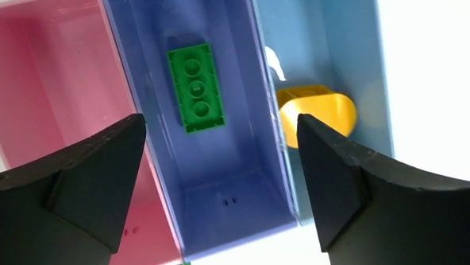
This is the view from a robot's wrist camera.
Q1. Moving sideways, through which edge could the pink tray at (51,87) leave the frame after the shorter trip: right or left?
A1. left

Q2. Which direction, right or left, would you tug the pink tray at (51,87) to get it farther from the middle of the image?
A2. left

